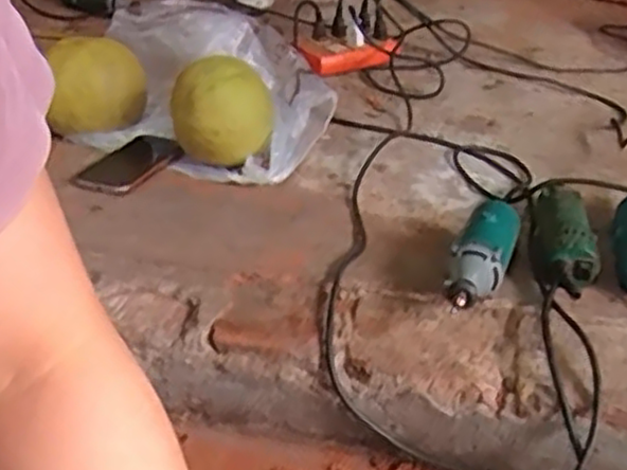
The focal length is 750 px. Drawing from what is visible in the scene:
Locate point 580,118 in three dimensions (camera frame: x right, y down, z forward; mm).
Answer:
(438, -191, 1217)

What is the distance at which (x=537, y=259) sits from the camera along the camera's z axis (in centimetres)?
75.8

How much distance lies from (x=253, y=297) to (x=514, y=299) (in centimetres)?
24.4

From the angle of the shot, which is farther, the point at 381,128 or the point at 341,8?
the point at 341,8

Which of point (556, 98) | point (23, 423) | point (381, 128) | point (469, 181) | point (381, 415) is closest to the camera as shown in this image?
point (23, 423)

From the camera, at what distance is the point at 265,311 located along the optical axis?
678mm

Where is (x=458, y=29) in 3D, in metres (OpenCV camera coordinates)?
(0.251, -0.357, 1.285)

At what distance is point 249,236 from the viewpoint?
786 millimetres

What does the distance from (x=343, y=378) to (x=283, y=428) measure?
0.074 m

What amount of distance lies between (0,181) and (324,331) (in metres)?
0.421

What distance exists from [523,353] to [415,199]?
11.83 inches

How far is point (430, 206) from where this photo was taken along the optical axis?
34.93 inches

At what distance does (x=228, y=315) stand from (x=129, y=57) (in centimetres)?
49.3

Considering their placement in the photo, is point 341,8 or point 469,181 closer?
point 469,181

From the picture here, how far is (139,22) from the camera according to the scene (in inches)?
41.44

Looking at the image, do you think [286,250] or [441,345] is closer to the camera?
[441,345]

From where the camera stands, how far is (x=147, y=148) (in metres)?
1.029

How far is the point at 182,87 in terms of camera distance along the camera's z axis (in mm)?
900

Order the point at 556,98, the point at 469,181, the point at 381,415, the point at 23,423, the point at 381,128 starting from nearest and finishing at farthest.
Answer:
the point at 23,423
the point at 381,415
the point at 469,181
the point at 381,128
the point at 556,98

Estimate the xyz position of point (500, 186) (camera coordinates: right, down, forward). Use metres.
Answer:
(0.236, -0.061, 0.945)

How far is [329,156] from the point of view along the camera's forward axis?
979 mm

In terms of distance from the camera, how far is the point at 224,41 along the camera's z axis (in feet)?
3.477

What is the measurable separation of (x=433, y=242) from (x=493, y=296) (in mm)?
146
